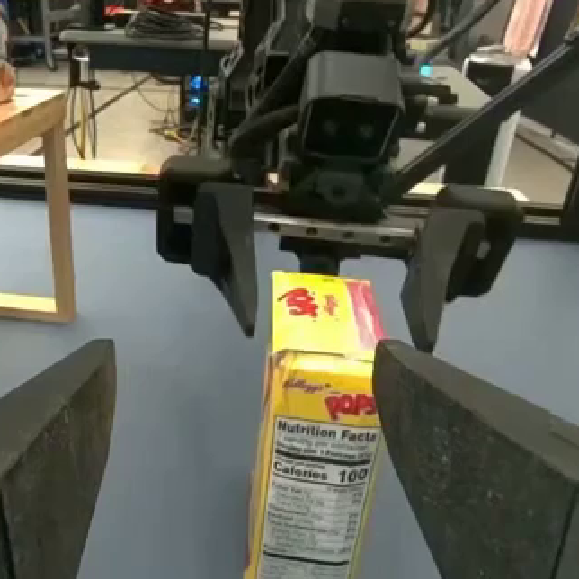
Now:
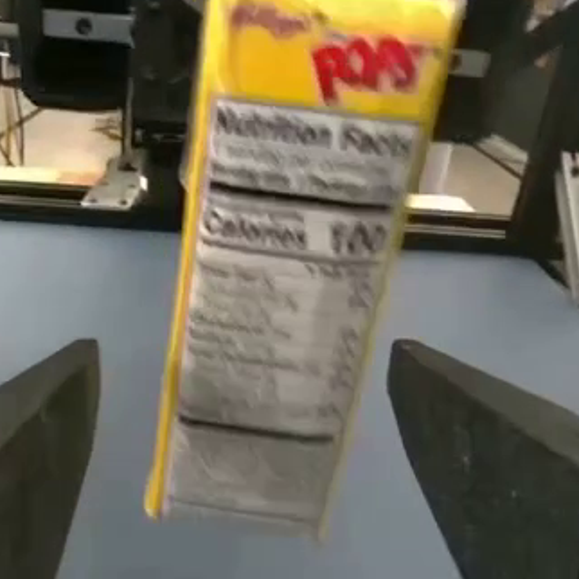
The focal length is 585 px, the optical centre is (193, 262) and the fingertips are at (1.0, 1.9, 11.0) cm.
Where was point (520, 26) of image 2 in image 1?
[570, 29]
